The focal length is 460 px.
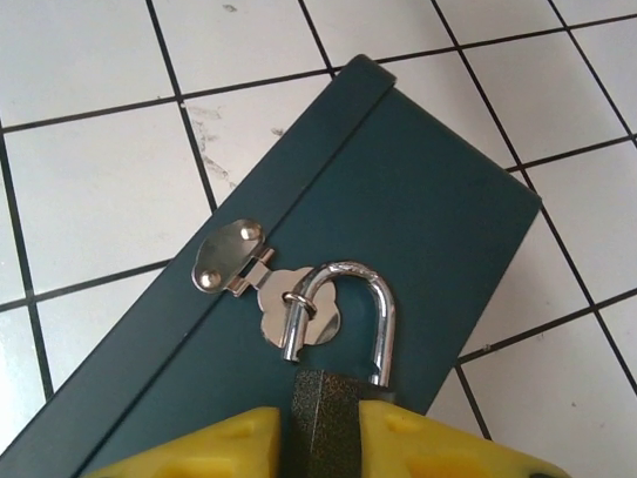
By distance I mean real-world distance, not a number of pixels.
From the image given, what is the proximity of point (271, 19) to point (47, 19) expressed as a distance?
5.50 inches

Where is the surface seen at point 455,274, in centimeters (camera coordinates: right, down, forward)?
(3.9, 1.0, 13.2)

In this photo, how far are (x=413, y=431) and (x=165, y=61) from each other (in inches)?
10.99

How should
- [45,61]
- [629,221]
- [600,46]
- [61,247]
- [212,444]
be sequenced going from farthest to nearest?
[600,46]
[629,221]
[45,61]
[61,247]
[212,444]

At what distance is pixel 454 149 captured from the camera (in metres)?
0.15

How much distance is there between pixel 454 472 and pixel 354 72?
0.12 meters

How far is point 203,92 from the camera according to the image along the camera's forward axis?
0.940 ft

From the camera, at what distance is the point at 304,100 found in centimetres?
29.8

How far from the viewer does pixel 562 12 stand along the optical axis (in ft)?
1.23

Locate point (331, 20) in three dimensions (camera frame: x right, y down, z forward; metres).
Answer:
(0.009, -0.151, 0.327)

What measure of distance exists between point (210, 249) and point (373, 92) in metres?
0.07

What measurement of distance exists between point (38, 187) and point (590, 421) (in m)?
0.33

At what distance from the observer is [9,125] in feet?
0.84

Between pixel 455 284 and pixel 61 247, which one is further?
pixel 61 247

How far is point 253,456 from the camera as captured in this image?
0.07 m

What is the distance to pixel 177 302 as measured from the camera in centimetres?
11.3

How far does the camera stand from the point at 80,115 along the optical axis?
0.871 ft

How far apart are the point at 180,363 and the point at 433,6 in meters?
0.34

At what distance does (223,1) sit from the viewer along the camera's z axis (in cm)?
31.5

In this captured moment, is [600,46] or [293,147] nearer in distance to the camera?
[293,147]

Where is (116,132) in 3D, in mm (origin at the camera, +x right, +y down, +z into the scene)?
(-116, -61, 266)

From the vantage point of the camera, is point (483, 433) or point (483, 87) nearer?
point (483, 433)

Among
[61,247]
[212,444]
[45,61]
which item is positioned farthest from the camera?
[45,61]
